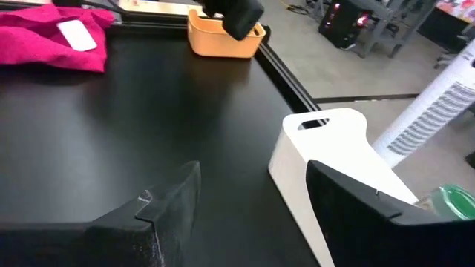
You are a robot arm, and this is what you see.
(1) Camera's-eye view: which sideways move, left or right, would carry the gripper clear of the green-lidded jar?
Solution: Left.
(2) Is it false that the green-lidded jar sits right of the photo's centre?
Solution: No.
